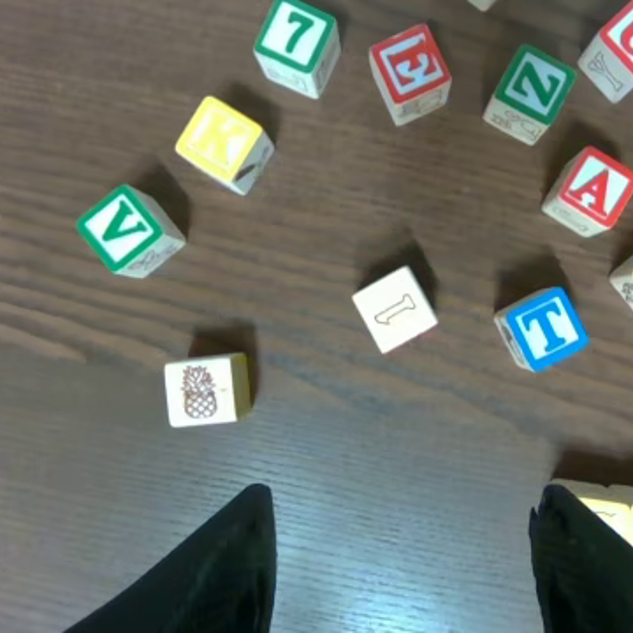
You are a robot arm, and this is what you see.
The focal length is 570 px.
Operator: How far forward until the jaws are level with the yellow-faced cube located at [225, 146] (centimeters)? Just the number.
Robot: 19.6
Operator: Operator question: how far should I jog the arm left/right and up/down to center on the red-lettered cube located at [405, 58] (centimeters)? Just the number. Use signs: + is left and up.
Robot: -0.3, 6.4
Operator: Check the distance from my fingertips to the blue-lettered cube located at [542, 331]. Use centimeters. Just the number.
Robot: 18.2
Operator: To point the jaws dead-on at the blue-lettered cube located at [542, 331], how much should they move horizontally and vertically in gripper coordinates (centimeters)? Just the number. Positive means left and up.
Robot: -6.6, -4.9
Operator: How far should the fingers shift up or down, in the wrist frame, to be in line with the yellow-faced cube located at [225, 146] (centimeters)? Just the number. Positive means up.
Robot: 2.8
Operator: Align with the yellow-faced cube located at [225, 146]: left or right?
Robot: left
